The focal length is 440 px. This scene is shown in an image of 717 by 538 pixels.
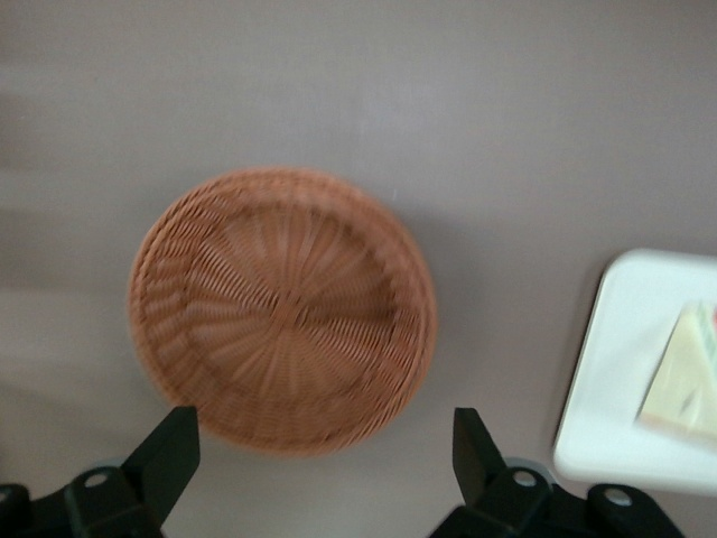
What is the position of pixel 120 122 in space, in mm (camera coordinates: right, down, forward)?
(-232, -147, 416)

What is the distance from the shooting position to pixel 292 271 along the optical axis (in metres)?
0.45

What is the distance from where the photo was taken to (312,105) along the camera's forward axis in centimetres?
41.1

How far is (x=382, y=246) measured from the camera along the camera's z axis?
1.345 feet

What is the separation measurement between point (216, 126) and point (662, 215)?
1.480 feet

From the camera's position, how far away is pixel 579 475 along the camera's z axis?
1.704 ft

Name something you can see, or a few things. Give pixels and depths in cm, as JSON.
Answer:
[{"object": "sandwich", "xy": [686, 382], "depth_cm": 48.3}]

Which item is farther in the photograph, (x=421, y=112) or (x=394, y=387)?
(x=394, y=387)

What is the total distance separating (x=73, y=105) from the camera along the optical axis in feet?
1.35

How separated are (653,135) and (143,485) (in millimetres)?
491

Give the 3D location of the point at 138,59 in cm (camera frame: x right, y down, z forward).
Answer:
(-20.8, -20.0, 40.2)

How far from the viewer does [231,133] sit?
418 mm

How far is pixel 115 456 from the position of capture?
51.9cm

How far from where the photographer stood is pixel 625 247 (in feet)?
1.46

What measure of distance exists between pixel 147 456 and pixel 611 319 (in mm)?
477

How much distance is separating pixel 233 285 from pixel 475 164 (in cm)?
27.2

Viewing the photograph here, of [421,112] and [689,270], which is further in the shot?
[689,270]

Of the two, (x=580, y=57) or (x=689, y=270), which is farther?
(x=689, y=270)
